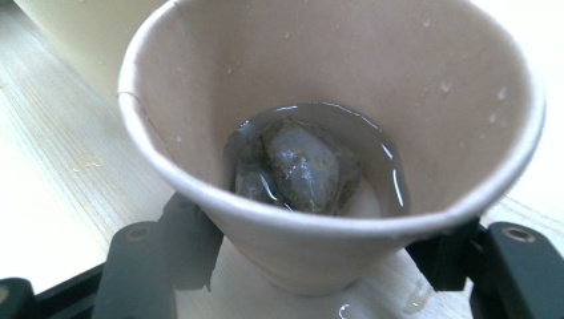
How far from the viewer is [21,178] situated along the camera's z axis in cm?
14.7

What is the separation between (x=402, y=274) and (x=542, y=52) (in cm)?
17.1

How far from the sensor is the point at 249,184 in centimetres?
9.2

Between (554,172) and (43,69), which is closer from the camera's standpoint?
(554,172)

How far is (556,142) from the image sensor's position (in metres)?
0.14

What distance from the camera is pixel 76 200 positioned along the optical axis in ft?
0.45

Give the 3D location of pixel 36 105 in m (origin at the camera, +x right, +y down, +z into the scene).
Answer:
(-0.155, -0.034, 0.182)

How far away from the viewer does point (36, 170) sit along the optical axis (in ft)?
0.49

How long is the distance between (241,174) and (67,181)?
0.11m

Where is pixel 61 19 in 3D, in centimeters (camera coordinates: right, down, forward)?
(-8.5, -5.4, 11.1)

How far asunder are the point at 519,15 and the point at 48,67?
335mm

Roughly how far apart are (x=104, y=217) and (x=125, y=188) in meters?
0.02

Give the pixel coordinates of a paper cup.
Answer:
(333, 133)

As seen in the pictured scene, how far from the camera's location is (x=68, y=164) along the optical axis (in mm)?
150

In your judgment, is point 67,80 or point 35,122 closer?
point 35,122

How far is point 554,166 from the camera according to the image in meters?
0.13

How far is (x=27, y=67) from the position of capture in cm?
20.9

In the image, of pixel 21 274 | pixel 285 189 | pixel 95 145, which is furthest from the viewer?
pixel 95 145
